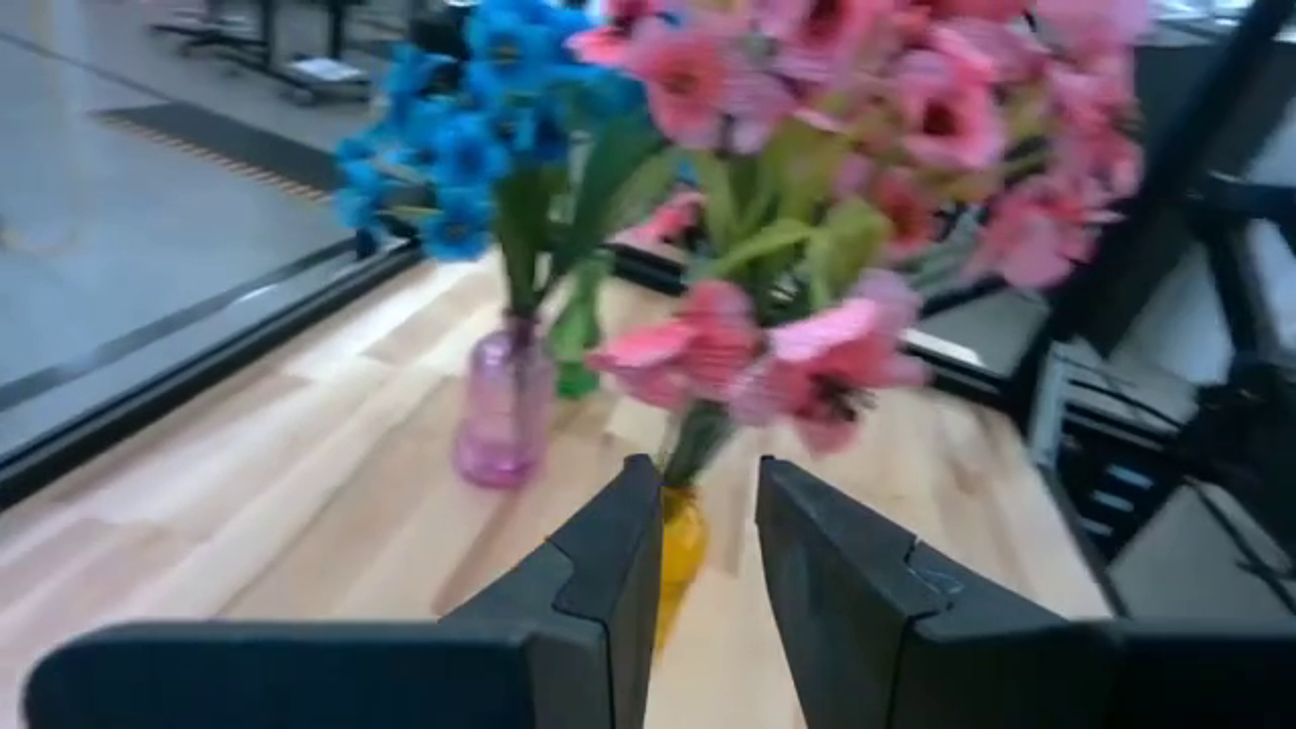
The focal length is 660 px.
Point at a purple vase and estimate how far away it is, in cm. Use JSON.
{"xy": [501, 438], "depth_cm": 44.9}
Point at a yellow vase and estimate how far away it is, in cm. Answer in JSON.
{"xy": [685, 533], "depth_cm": 33.4}
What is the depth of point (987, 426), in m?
0.763
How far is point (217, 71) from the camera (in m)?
3.659
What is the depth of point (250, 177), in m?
2.731
